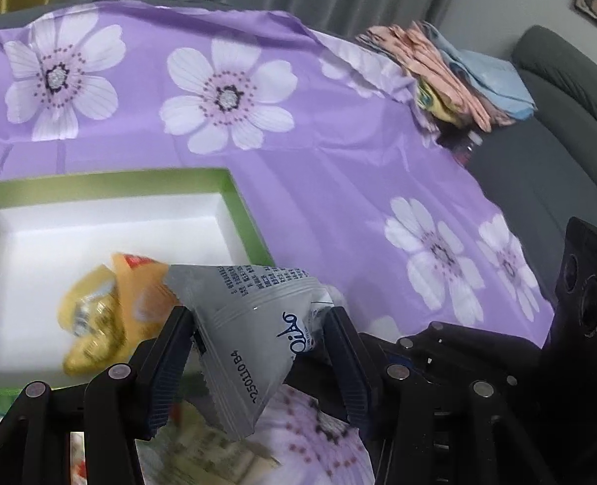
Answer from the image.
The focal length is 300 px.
Camera distance of the spot at (509,174)?

61.0 cm.

What's the depth to the spot at (76,240)?

24.9 cm.

Work out whether the spot at (341,84) or the spot at (325,460) is the more distant one.

The spot at (341,84).

So which is further, the spot at (17,356) or the spot at (211,376)?

The spot at (17,356).

Checking: how far is the spot at (112,350) from my camera right now?

17.8 cm.

Can you measure the spot at (509,174) to the spot at (112,350)?

82.5 cm.

Distance of the spot at (341,84) relative to the spot at (17,356)?

62.4 cm.

